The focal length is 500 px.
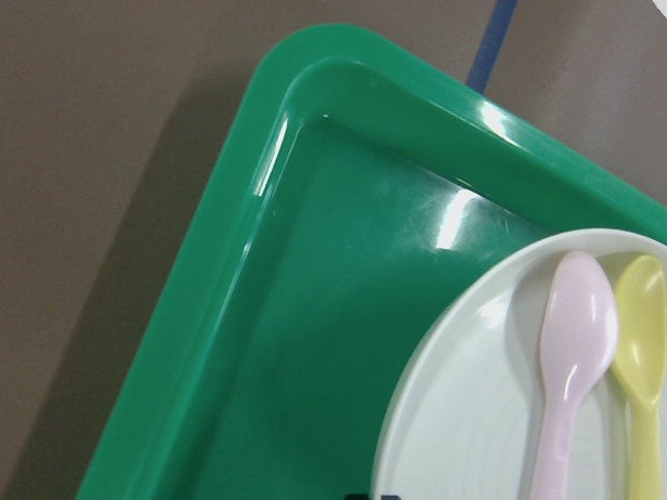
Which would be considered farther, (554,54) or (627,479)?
(554,54)

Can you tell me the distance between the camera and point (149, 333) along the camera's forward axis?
0.481 ft

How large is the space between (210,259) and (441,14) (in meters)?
0.155

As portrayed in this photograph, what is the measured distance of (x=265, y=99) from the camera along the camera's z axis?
16.3 cm

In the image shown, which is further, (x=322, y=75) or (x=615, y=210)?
(x=615, y=210)

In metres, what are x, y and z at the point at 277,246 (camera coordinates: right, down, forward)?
(-0.021, -0.001, 0.191)

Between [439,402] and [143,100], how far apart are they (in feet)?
0.477

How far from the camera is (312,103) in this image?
0.189 m

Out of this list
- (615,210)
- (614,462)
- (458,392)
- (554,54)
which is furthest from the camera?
(554,54)

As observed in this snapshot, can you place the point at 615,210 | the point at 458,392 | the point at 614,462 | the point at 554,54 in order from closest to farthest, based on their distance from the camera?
1. the point at 458,392
2. the point at 614,462
3. the point at 615,210
4. the point at 554,54

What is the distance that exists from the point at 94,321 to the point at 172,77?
9.0cm

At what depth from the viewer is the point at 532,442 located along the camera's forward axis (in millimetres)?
176

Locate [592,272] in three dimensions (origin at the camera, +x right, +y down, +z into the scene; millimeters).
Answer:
(91, 8, 176)

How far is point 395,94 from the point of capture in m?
0.182

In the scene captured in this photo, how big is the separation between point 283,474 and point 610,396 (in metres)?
0.126

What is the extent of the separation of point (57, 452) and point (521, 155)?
0.641ft

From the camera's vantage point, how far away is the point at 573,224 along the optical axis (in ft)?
0.752

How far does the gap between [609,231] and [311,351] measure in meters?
0.116

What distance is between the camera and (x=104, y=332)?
170 millimetres

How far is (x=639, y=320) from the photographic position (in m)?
0.184

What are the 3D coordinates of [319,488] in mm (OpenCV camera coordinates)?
(-5, 91, 192)

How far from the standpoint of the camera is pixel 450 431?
16.4 centimetres

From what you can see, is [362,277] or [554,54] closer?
[362,277]
